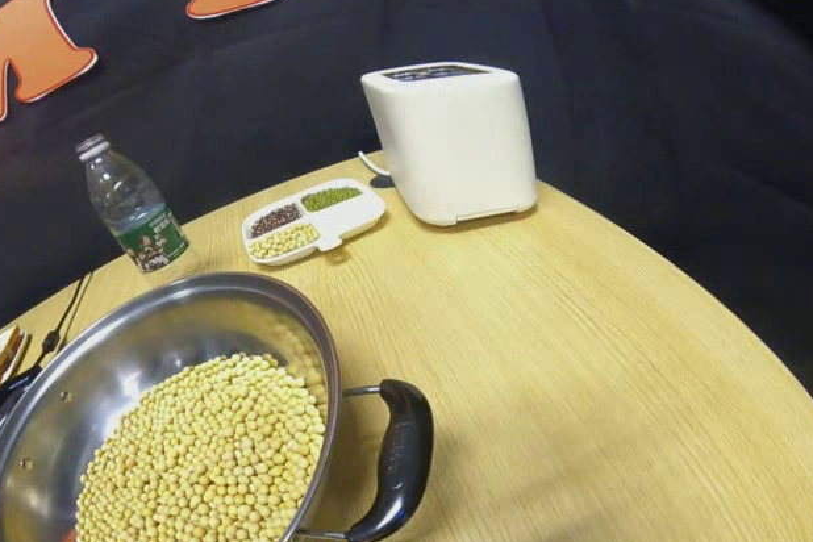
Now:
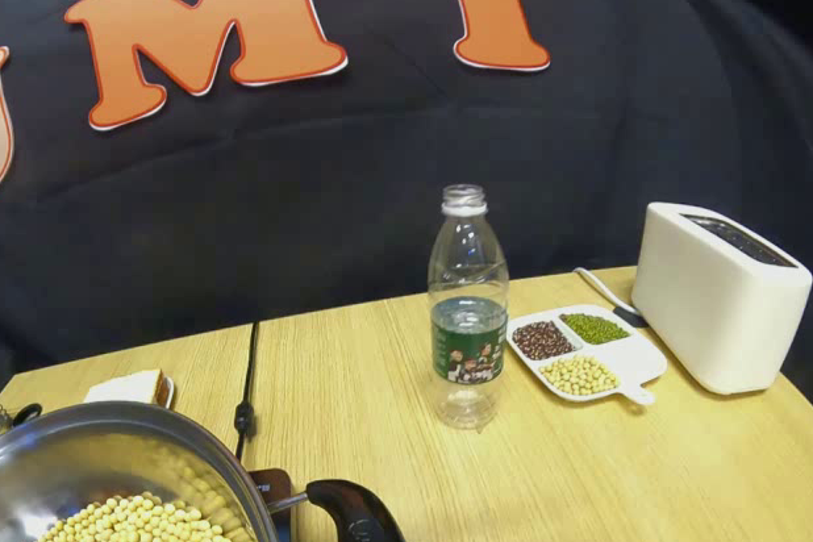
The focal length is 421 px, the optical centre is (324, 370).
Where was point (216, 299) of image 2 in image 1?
[61, 262]
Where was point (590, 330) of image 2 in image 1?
[322, 201]
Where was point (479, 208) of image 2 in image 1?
[102, 144]
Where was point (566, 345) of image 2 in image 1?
[292, 219]
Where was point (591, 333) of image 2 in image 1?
[321, 203]
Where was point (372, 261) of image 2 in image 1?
[168, 199]
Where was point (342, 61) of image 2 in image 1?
[93, 58]
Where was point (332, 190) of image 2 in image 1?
hidden
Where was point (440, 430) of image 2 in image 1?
hidden
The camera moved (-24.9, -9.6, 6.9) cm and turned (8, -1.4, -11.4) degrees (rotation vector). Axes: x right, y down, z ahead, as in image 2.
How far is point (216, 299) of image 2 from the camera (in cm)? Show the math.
Same point in image 1: (61, 262)
Lens distortion: too large to triangulate
Depth by eye ≈ 60.3 cm
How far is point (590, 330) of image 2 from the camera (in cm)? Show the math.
Same point in image 1: (322, 201)
Lens distortion: too large to triangulate
Depth by eye ≈ 40.7 cm
